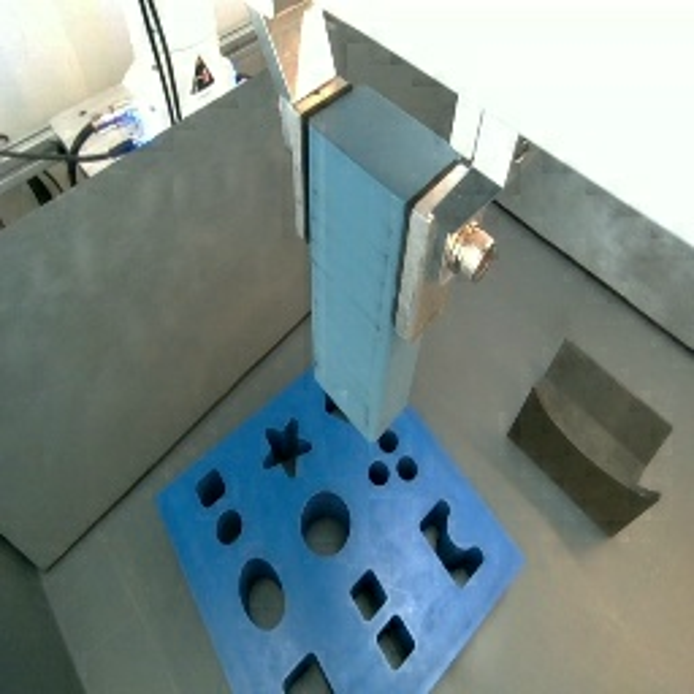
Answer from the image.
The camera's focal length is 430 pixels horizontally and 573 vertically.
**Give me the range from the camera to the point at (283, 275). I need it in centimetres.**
49.8 cm.

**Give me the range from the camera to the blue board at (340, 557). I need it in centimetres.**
34.9 cm.

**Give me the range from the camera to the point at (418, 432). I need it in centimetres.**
40.0 cm.

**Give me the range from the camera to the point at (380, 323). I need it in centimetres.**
13.9 cm.

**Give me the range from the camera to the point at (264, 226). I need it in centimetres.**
48.2 cm.

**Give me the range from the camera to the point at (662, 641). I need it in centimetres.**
36.7 cm.

